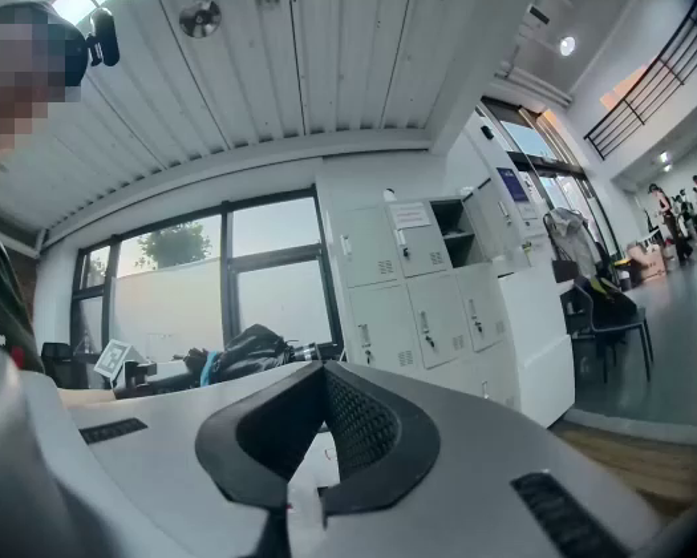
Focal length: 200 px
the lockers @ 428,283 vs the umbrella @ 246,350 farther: The lockers
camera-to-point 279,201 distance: 1.83 metres
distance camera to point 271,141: 1.54 metres
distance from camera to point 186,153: 1.34 metres
